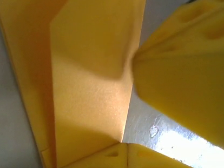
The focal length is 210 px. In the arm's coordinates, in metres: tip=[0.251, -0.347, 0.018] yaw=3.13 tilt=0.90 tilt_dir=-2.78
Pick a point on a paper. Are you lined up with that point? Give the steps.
Paper: pixel (92, 53)
Going straight down, the gripper lands at: (119, 151)
Offset right in the picture ≈ -0.022 m
Offset up in the picture ≈ 0.045 m
Picture right, in the arm's axes = (cos(yaw), sin(yaw)) = (cos(3.13), sin(3.13)) = (-1.000, 0.012)
Picture up, in the arm's axes = (-sin(yaw), cos(yaw)) = (-0.012, -1.000)
Move = offset right * picture right + offset up * picture up = -0.022 * (-1.000, 0.012) + 0.045 * (-0.012, -1.000) = (0.021, -0.045) m
New position = tip + move = (0.251, -0.347) + (0.021, -0.045) = (0.272, -0.392) m
Distance to move = sqrt(0.021^2 + (-0.045)^2) = 0.050 m
Lined up (within 0.02 m)? 0.050 >= 0.02, so no
